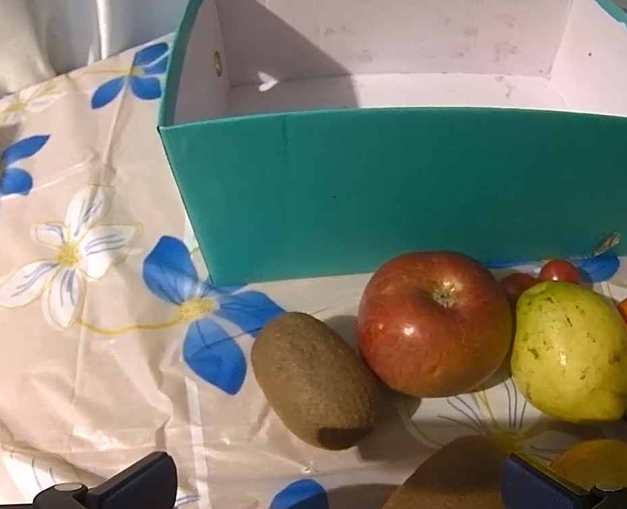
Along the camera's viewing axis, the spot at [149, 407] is 232 millimeters out.
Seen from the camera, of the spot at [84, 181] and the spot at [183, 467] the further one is the spot at [84, 181].
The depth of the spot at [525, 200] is 232 millimeters.
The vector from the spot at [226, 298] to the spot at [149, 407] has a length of 71 millimeters.
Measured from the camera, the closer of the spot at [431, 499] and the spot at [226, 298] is the spot at [431, 499].
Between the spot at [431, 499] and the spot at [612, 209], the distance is 181 millimeters.
